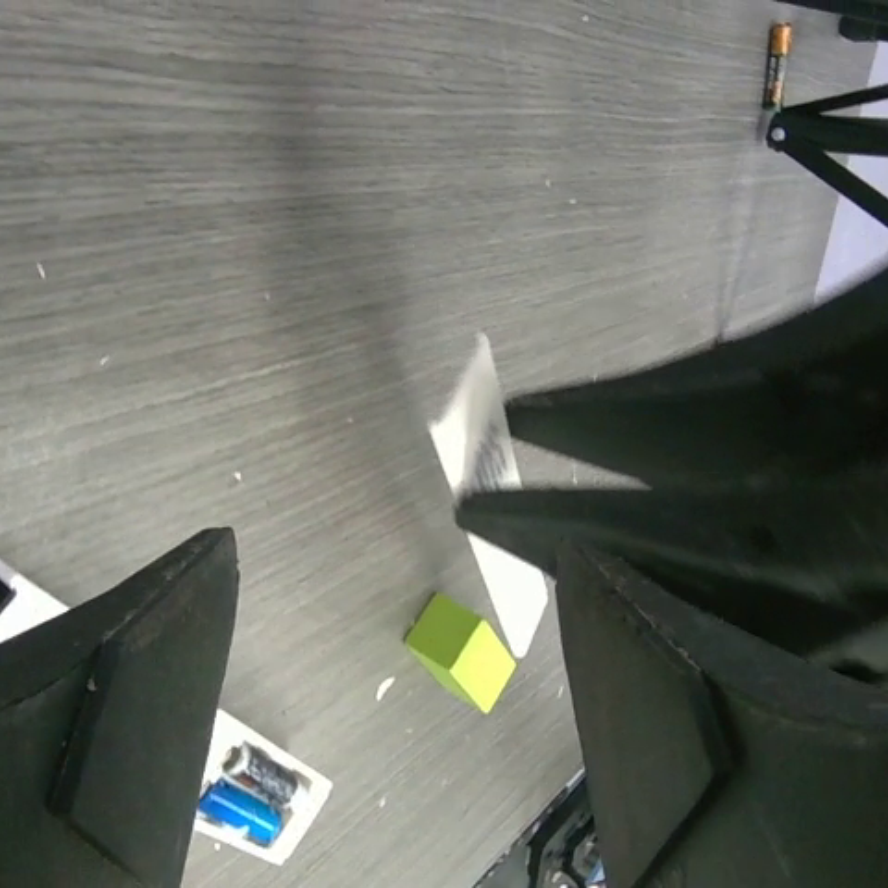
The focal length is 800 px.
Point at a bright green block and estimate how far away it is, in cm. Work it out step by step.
Pixel: (454, 639)
Endpoints: (442, 683), (484, 620)
Size in pixels = sqrt((484 - 442)^2 + (683 - 620)^2) = 76 px
Real size ≈ 3.0 cm
Distance from the camera = focal length * real size / size in pixels = 800 * 3.0 / 76 = 31.6 cm
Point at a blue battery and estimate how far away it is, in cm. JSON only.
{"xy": [235, 809], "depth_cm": 23.0}
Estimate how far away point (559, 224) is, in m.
0.314
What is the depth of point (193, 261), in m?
0.191
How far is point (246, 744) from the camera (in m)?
0.224
